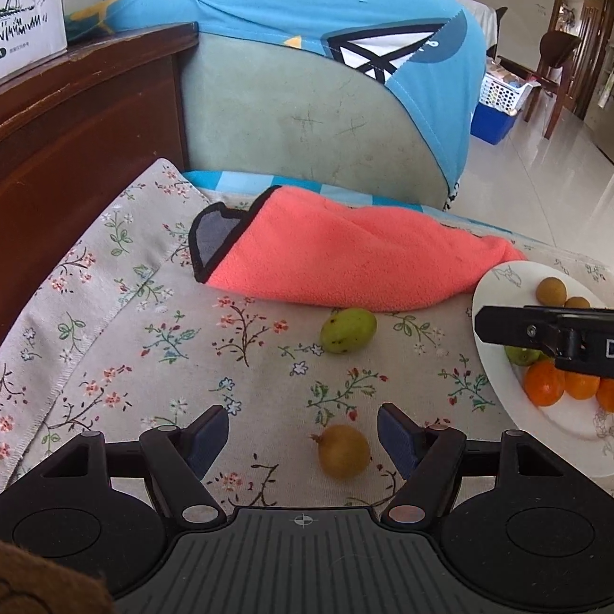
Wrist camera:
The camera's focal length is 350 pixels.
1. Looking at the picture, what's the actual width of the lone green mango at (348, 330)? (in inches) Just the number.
1.4
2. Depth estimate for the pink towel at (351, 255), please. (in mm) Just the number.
252
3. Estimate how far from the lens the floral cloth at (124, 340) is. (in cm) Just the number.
22.4
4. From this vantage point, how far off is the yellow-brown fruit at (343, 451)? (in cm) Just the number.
16.8
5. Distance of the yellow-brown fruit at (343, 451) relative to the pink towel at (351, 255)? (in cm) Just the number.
14.2
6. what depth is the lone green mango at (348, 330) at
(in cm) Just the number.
21.6
